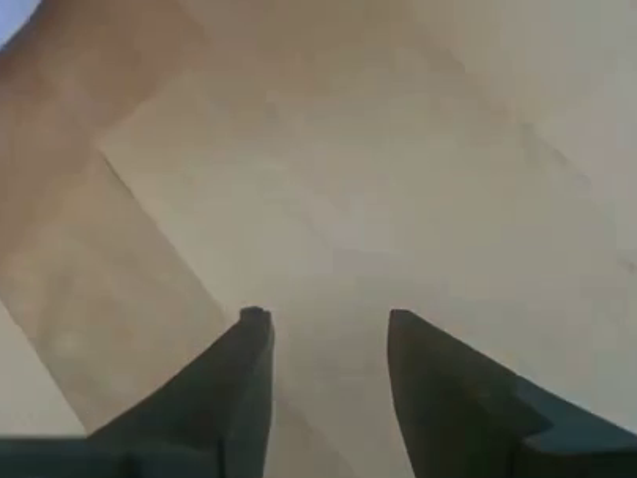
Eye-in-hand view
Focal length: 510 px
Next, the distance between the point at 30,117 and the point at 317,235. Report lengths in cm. My estimate is 9.5 centimetres.
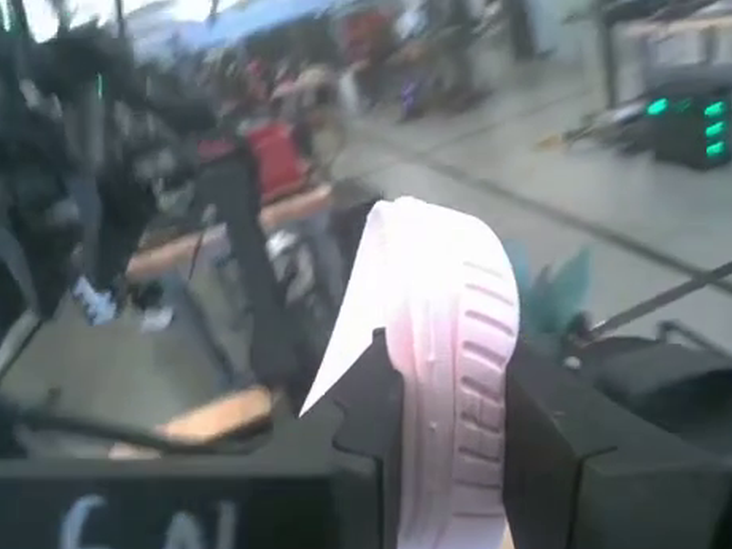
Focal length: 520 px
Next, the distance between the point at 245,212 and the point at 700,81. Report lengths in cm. My estimate is 334.8 centimetres.
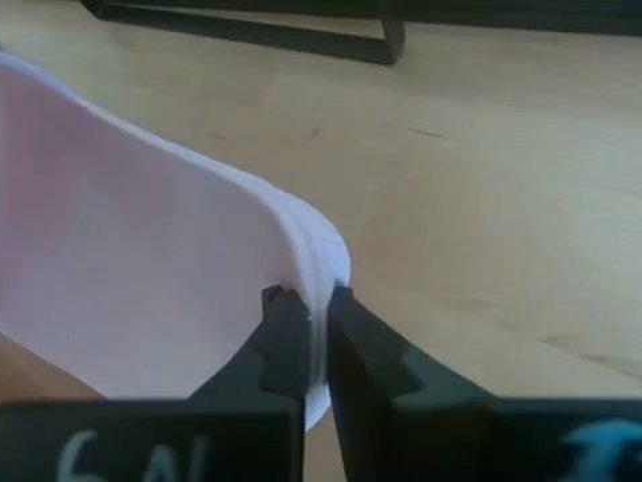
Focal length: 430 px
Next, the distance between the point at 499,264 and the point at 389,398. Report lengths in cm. My estimate is 8.3 centimetres.
